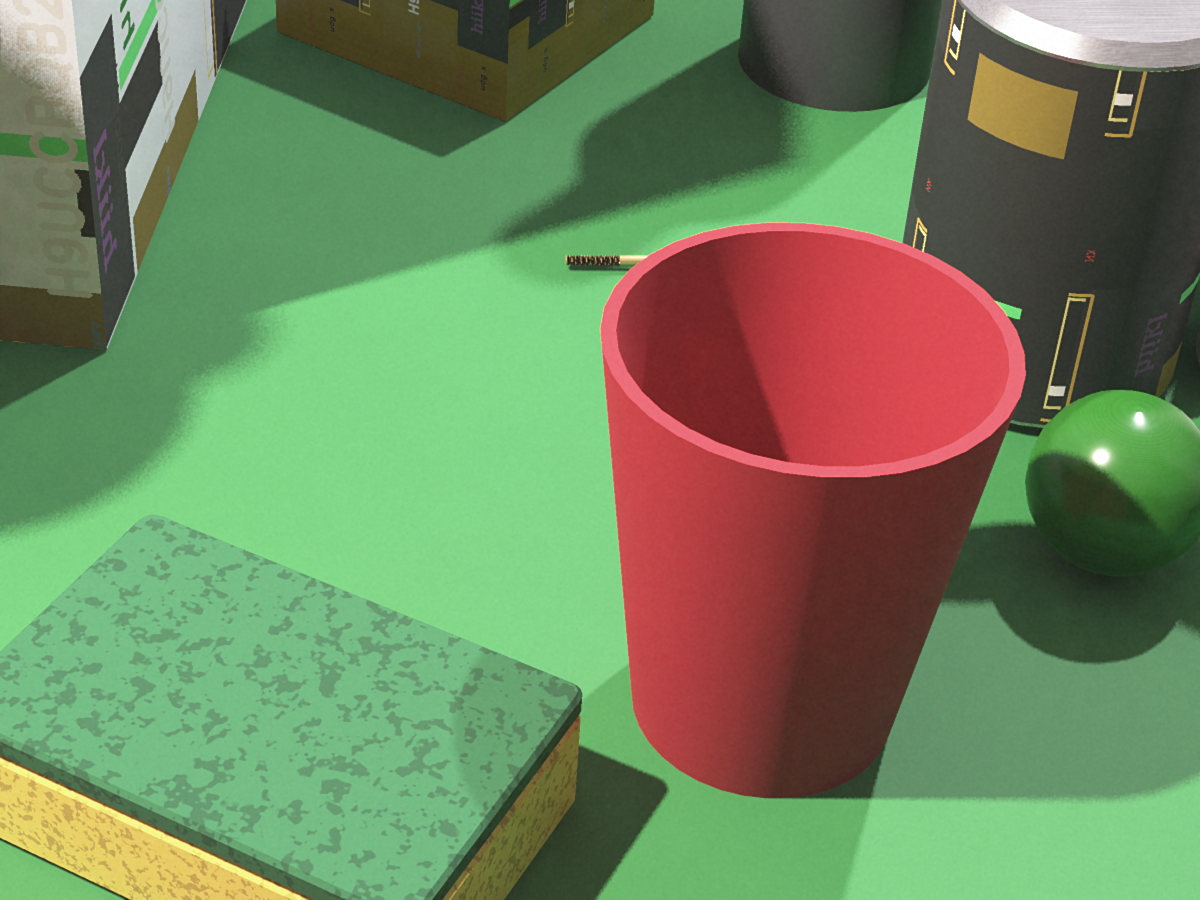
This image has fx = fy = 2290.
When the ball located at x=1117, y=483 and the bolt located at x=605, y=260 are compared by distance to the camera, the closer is the ball.
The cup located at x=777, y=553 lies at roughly 0.419 meters from the camera.
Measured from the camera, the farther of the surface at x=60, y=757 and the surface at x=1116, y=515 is the surface at x=1116, y=515.
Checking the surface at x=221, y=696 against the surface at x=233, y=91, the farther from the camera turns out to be the surface at x=233, y=91.
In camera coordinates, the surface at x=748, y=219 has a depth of 0.642 meters.
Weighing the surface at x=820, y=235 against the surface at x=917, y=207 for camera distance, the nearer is the surface at x=820, y=235.
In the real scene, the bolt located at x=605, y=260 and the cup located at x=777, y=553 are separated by 0.211 meters, point to point.
